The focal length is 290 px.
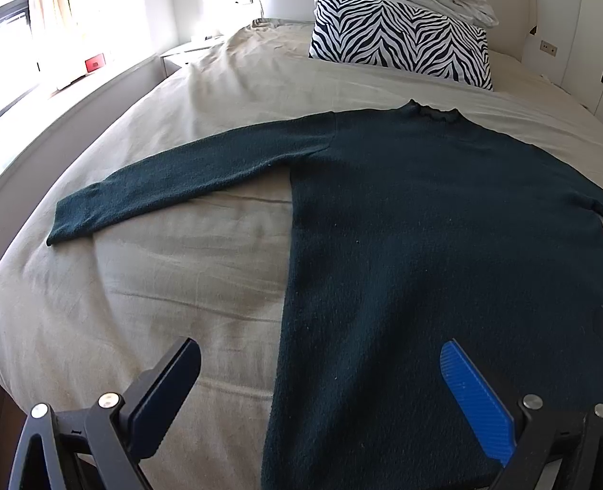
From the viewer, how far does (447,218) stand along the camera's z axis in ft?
0.972

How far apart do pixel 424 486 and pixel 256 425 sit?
12.8 centimetres

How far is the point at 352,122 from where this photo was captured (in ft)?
1.405

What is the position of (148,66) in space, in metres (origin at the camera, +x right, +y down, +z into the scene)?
(-0.980, -1.117, 1.392)

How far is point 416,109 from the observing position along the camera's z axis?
0.455 metres

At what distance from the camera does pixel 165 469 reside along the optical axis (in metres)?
0.145

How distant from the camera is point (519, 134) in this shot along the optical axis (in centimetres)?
46.3

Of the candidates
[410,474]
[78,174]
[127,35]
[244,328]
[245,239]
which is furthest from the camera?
[127,35]

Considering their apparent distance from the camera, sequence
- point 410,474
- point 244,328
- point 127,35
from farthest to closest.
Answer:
point 127,35 → point 244,328 → point 410,474

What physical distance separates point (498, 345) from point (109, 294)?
367 millimetres

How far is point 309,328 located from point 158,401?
0.160m

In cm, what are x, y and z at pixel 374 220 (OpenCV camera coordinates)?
(7.6, -2.6, 29.7)

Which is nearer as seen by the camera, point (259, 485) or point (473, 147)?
point (259, 485)

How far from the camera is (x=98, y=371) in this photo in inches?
7.51

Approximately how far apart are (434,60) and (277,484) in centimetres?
99.2

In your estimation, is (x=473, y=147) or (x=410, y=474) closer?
(x=410, y=474)

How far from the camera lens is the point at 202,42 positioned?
4.987ft

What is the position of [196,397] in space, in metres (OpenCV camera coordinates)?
(-0.080, 0.112, 0.186)

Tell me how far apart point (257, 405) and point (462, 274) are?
21.6 cm

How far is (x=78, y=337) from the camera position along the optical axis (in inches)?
8.23

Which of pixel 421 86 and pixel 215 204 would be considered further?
pixel 421 86

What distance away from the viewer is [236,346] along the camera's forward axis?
216 mm

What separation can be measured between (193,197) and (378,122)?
308mm
